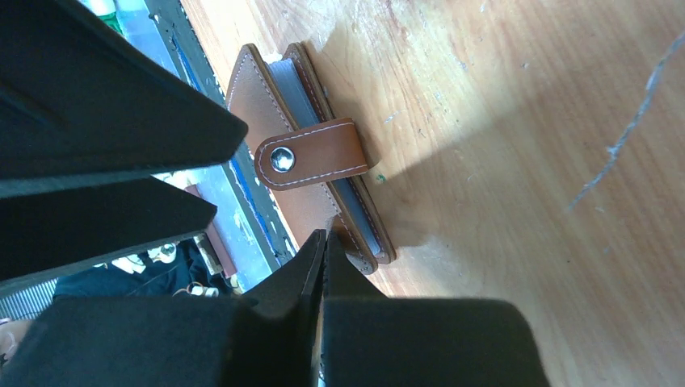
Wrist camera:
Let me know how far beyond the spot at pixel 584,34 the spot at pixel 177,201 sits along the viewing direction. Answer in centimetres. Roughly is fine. 7 cm.
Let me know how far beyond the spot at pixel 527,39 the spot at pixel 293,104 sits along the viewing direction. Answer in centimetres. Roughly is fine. 7 cm.
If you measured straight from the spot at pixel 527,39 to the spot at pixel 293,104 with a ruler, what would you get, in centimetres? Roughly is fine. 9 cm.
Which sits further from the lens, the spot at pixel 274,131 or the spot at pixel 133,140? The spot at pixel 274,131.
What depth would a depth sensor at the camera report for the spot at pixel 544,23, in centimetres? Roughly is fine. 7 cm.
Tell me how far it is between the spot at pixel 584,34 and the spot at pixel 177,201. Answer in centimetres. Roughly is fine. 13 cm.
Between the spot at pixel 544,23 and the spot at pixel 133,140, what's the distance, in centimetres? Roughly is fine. 8 cm.
